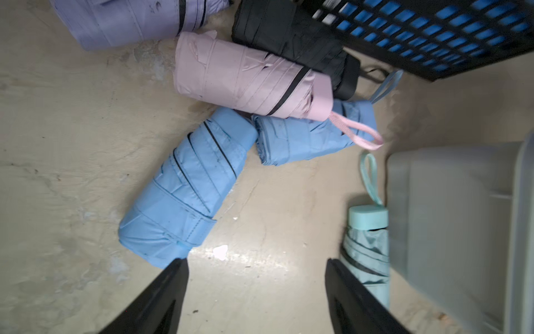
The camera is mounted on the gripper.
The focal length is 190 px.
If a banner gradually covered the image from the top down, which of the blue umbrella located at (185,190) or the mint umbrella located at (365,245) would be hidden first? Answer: the blue umbrella
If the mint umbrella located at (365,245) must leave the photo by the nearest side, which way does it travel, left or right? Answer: right
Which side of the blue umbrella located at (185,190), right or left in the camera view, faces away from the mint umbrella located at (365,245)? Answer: left
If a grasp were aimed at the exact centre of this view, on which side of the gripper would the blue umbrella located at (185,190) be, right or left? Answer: left
